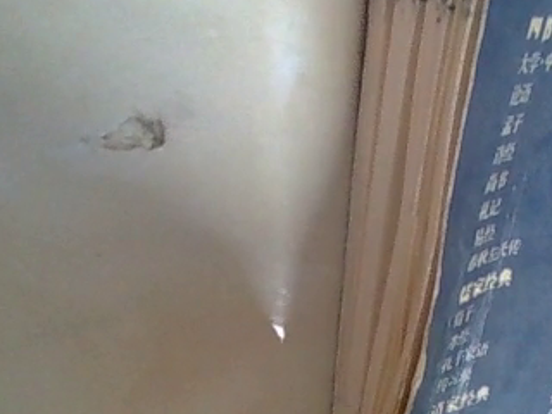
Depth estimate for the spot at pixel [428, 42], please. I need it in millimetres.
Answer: about 69 mm
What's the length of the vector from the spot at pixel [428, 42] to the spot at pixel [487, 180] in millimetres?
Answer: about 19 mm
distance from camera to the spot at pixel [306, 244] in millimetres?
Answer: about 76 mm
